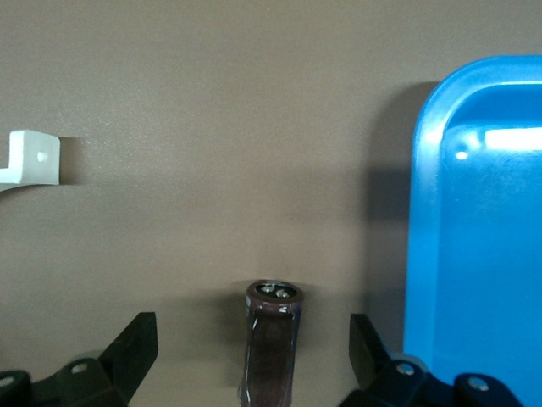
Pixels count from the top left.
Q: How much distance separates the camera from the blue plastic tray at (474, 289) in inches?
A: 7.1 inches
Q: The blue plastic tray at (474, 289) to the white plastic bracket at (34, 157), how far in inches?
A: 9.4 inches
